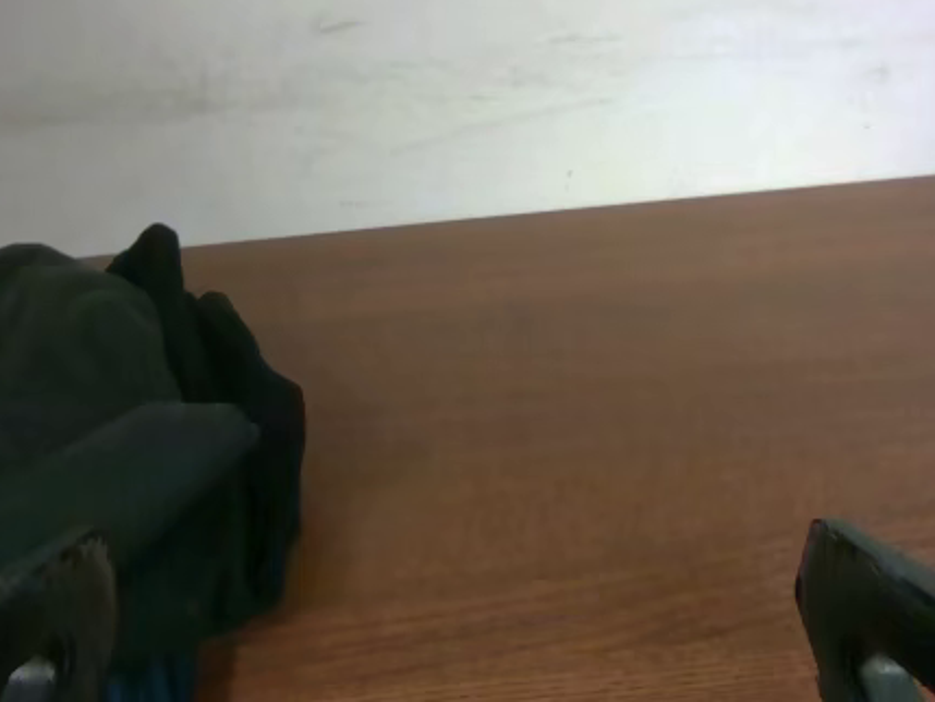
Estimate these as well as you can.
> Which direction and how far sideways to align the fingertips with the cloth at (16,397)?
left by 182 millimeters
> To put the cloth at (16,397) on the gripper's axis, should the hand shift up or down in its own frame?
down
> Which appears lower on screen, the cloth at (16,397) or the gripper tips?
the gripper tips
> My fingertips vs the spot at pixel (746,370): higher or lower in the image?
lower
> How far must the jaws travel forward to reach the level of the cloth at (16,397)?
about 171 millimeters
